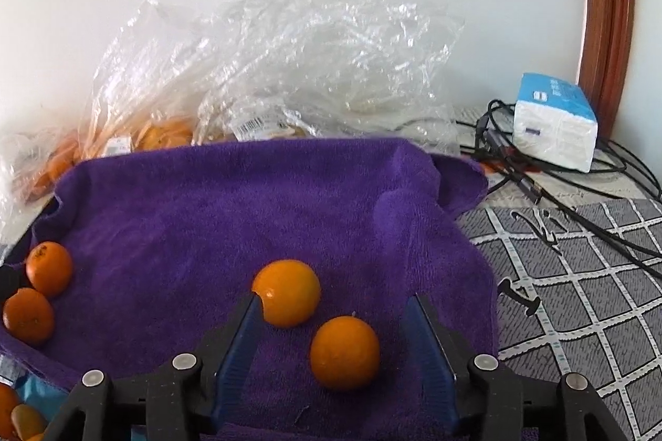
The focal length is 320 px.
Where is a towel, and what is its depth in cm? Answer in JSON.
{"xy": [166, 234], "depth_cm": 21.8}
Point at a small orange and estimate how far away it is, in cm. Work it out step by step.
Position in the image: (286, 286)
Edges: (275, 261), (301, 323)
Span in the image = sqrt((301 - 275)**2 + (323 - 261)**2) = 67 px
Real span ~ 3.3 cm
Depth = focal length * real span / span in the image = 320 * 3.3 / 67 = 15.8 cm
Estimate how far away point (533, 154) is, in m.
0.27
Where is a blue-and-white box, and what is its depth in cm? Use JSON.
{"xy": [554, 128], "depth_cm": 24.4}
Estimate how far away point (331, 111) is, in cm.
28.9
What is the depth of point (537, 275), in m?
0.17
